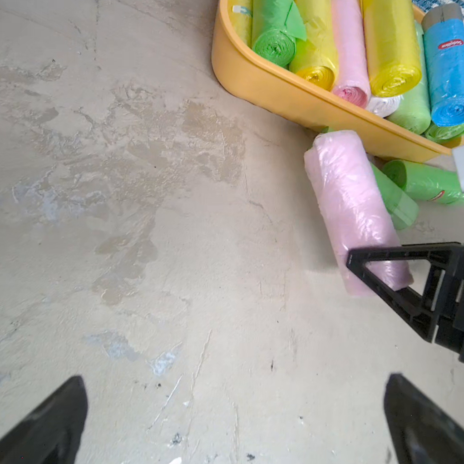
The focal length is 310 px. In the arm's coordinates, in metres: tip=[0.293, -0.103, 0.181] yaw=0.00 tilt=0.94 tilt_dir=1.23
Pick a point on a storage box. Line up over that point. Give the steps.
Storage box: pixel (269, 86)
Going straight down, the gripper lands at: (148, 366)
Gap right in the picture ≈ 0.084 m
Gap up in the picture ≈ 0.238 m
Picture right, in the arm's axes = (cos(yaw), sin(yaw)) = (cos(0.00), sin(0.00)) = (1.000, 0.000)
Picture up, in the arm's axes = (-sin(yaw), cos(yaw)) = (0.000, 1.000)
Move = gap right × picture right + gap up × picture up = 0.084 × (1.000, 0.000) + 0.238 × (0.000, 1.000) = (0.084, 0.238) m
New position = tip + move = (0.293, -0.103) + (0.084, 0.238) = (0.377, 0.135) m
Length of the move = √(0.084² + 0.238²) = 0.252 m
Already lined up (within 0.02 m)? 0.252 ≥ 0.02, so no
